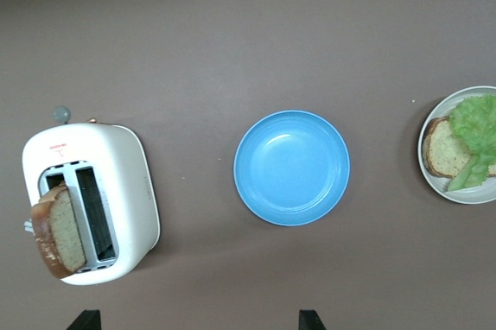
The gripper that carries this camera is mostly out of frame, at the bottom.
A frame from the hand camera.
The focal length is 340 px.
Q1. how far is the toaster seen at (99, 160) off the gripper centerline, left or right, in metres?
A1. Lining my fingers up with the toaster seen at (99, 160) takes a sideways move of 0.152 m to the left.

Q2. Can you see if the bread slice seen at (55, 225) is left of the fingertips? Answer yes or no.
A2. yes

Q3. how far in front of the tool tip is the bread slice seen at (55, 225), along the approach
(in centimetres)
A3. The axial distance from the jaws to the bread slice seen at (55, 225) is 23.3 cm.

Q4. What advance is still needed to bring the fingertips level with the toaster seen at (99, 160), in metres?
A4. In the gripper's forward direction, the gap from the tips to the toaster seen at (99, 160) measures 0.286 m.

